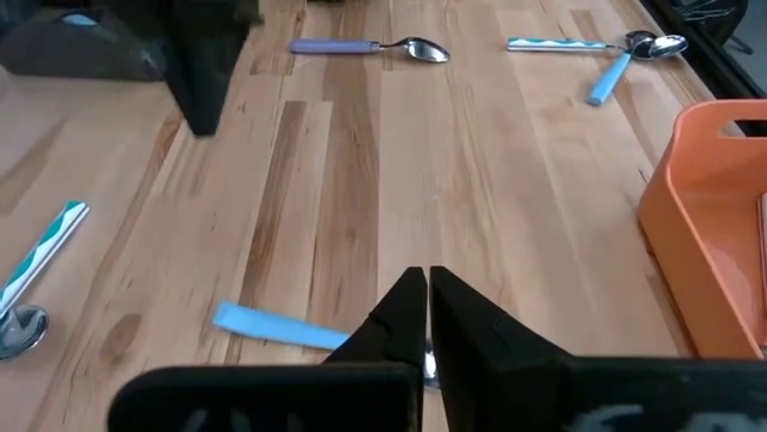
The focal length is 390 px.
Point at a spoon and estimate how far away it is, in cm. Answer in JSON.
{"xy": [422, 48], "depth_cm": 39.5}
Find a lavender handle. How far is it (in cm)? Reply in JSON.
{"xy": [305, 46], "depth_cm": 40.5}
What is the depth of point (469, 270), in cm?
26.0
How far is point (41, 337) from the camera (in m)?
0.230
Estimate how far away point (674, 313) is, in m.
0.241
